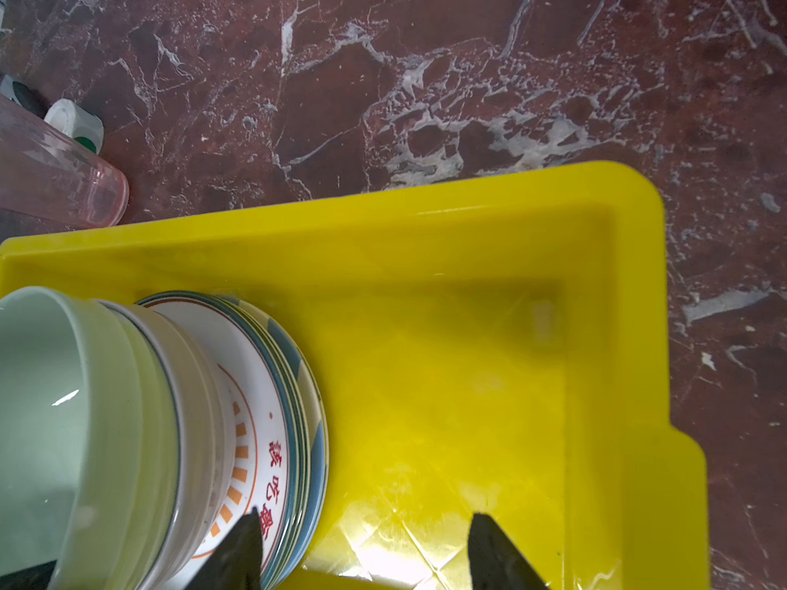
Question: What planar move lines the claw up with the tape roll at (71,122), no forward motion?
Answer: Left by 27.5 cm / up by 8.7 cm

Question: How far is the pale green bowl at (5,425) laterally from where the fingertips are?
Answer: Left by 19.1 cm

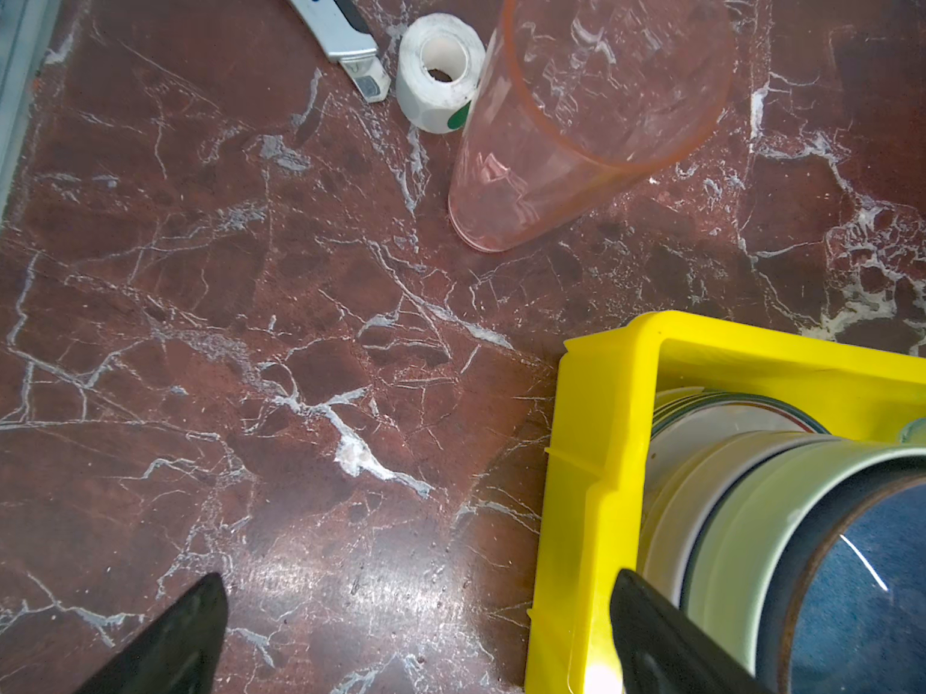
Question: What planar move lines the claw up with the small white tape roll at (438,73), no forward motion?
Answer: Right by 1.6 cm / up by 12.4 cm

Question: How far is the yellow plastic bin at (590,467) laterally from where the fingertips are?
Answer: Right by 9.0 cm

